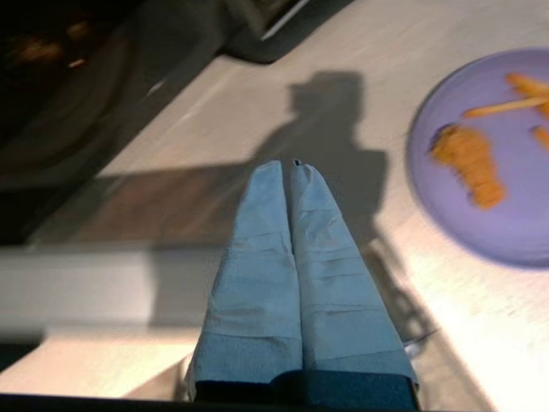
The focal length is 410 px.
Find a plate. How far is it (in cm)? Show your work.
Pixel: (543, 231)
Edges: (526, 48), (526, 266)
Span in the image = 266 - 48 = 218 px
True span ~ 19.9 cm
Depth = focal length * true span / span in the image = 410 * 19.9 / 218 = 37.4 cm
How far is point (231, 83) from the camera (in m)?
0.462
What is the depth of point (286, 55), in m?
0.447
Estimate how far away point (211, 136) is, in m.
0.461
